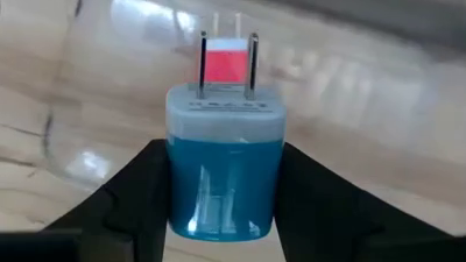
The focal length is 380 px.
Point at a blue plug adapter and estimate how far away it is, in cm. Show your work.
Location: (224, 118)
Edge pixels: (167, 136), (283, 136)
Size in the image = 283 − 167 = 116 px
True size ≈ 2.8 cm
Distance = focal length × true size / size in the image = 380 × 2.8 / 116 = 9.2 cm
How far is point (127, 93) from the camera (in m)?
0.241
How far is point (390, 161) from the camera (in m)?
0.238
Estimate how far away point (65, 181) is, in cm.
24.7
